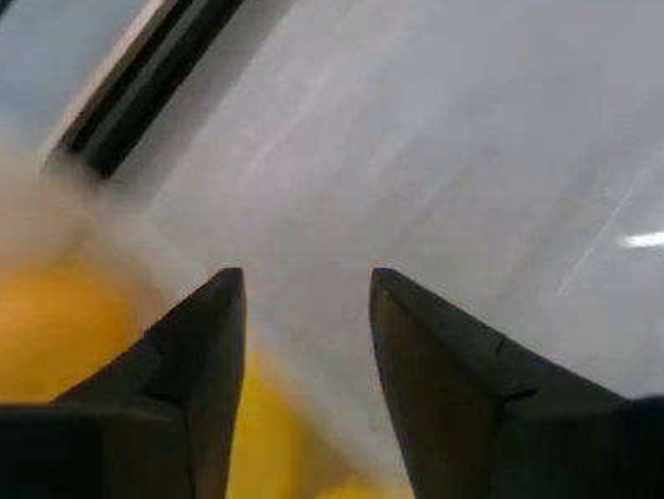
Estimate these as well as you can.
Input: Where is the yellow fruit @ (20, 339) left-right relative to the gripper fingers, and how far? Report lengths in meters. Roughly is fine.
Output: left by 0.08 meters
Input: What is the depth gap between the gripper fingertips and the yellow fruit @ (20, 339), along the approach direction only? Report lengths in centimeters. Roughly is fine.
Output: about 4 centimeters
